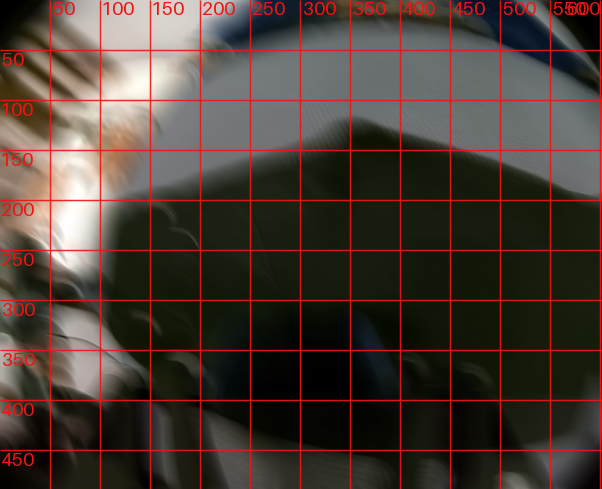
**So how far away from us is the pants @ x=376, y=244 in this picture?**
0.138 meters

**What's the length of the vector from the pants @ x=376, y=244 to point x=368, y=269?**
0.016 meters

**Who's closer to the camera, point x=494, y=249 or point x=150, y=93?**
point x=494, y=249

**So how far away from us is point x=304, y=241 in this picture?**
0.156 meters

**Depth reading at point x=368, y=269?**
0.136 meters

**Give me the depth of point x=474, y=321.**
0.104 meters

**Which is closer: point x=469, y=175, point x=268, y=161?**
point x=469, y=175

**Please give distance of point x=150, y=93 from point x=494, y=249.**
0.702 meters

